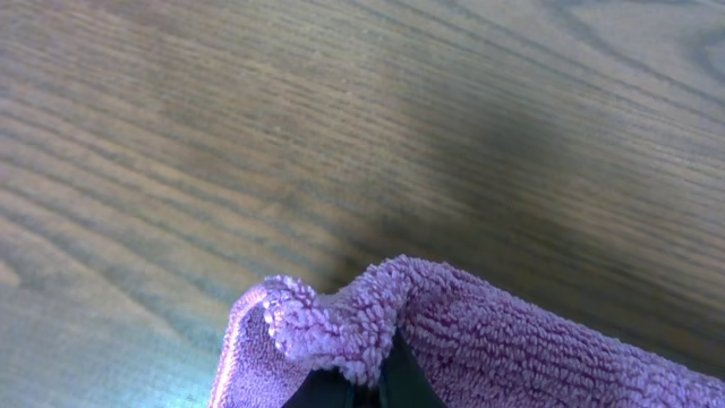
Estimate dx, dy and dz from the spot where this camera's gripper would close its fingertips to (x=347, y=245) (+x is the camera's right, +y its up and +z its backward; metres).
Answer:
(-0.008, 0.015, -0.076)

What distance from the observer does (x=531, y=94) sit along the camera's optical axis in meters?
0.207

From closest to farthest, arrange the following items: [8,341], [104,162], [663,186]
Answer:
[8,341] → [104,162] → [663,186]

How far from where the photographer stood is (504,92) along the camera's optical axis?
0.675ft

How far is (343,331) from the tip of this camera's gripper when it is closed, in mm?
23

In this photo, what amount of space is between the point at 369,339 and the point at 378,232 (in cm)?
10.1

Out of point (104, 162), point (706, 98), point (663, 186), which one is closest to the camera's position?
point (104, 162)

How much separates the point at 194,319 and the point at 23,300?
71mm

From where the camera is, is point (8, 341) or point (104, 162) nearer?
point (8, 341)

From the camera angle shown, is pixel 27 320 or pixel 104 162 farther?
pixel 104 162

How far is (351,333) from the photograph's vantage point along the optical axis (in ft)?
0.243

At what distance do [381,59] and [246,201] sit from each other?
0.108 metres

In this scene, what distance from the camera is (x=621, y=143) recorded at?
0.201 metres

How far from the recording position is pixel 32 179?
0.555 feet

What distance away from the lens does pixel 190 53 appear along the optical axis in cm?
19.7

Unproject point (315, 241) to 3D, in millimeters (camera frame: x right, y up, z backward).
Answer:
(-24, -17, -171)

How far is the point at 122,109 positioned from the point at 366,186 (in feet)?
0.423

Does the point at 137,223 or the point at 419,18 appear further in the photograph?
the point at 419,18

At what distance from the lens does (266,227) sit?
0.562 ft

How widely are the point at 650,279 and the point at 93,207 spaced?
26.7 centimetres

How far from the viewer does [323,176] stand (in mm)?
181

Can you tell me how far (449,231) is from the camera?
0.177 metres

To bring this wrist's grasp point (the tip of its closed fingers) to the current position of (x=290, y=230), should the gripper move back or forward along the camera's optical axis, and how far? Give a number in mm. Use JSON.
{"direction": "forward", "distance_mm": 76}

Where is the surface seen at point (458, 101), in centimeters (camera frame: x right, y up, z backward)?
(5.0, 5.7, -20.1)

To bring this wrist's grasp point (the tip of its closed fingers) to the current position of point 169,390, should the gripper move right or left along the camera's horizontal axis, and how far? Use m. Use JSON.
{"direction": "left", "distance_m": 0.079}

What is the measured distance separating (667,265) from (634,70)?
117 mm

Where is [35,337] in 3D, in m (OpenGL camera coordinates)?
(-0.136, -0.054, -0.150)
